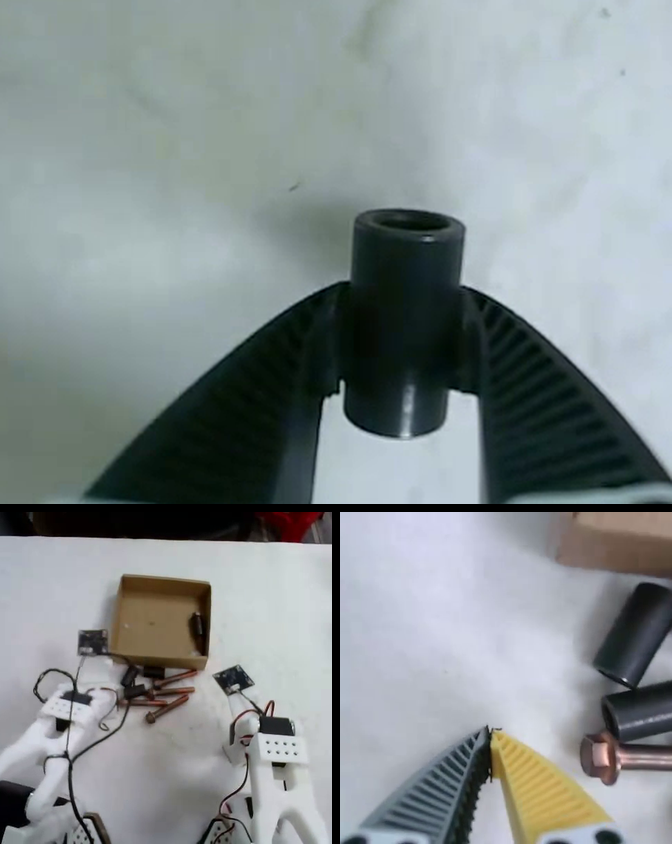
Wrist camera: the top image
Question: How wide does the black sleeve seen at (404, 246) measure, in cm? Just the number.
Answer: 2.0

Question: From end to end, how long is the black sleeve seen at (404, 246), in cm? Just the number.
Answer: 4.0

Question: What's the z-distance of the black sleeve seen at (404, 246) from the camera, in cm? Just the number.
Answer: 11.5

